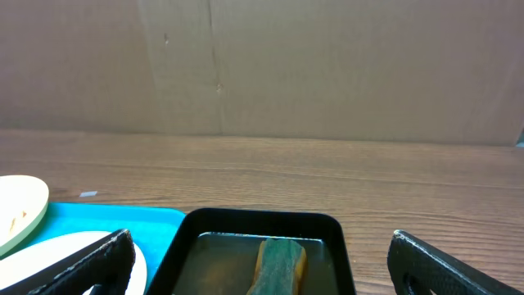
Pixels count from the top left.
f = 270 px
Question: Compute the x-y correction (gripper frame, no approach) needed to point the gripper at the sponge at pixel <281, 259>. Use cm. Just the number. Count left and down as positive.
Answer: -2.2, 15.0

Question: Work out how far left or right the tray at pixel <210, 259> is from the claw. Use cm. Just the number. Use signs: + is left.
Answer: 5.9

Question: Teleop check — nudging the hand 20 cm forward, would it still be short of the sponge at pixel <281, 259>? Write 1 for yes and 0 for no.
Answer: 0

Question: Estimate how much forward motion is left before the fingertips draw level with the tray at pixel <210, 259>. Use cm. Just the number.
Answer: 15.5

